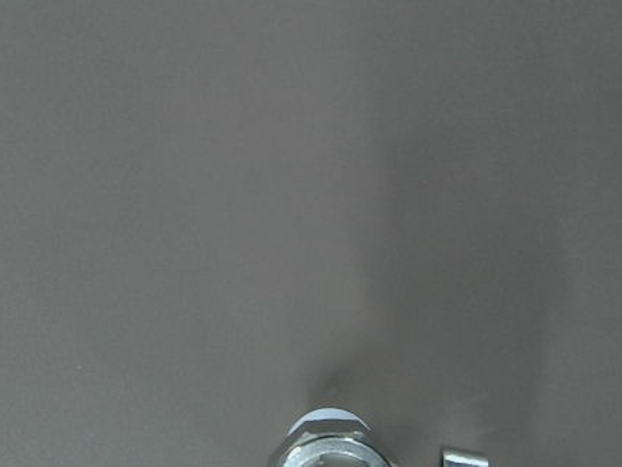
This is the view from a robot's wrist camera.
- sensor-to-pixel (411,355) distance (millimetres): 233
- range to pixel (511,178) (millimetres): 229
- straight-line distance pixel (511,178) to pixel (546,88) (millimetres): 31
